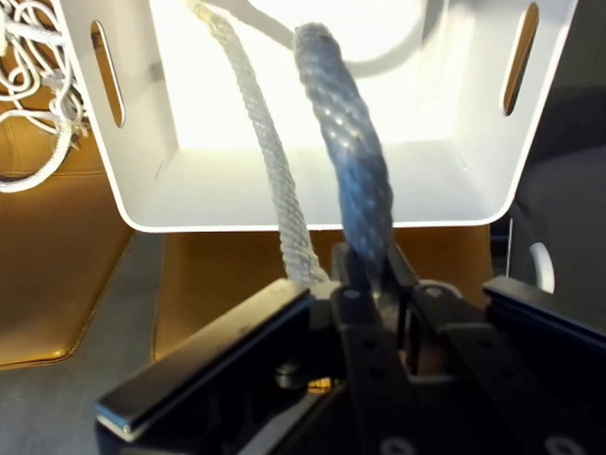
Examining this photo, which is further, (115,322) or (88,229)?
(115,322)

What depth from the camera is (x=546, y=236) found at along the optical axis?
96.6 centimetres

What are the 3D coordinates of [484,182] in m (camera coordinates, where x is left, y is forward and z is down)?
(-0.192, 0.497, -0.047)

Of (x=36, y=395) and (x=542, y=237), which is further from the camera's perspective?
(x=542, y=237)

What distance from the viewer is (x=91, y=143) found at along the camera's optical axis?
1.925 ft

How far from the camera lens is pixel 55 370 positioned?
584mm

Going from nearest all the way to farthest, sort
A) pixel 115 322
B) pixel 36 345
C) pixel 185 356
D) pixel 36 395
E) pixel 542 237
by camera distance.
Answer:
pixel 185 356 < pixel 36 345 < pixel 36 395 < pixel 115 322 < pixel 542 237

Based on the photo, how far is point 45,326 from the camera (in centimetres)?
45.1

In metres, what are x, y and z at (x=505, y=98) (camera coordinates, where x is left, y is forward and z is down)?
(-0.193, 0.446, -0.122)

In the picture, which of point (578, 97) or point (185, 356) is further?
point (578, 97)

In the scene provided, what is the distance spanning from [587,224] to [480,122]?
2.013 ft

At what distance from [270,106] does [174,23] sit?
0.13 metres

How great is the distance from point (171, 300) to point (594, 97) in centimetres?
135.4

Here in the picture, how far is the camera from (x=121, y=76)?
17.51 inches

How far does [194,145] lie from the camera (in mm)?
575

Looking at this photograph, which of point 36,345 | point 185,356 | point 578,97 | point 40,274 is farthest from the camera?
point 578,97

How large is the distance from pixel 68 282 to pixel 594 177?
0.97 metres

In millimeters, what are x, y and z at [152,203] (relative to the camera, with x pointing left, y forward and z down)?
(162, 493, -26)

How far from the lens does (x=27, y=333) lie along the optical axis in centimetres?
44.8

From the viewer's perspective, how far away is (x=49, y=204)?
22.78 inches

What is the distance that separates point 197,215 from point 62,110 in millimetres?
235

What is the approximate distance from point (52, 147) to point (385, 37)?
0.44 meters

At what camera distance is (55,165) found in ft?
1.96
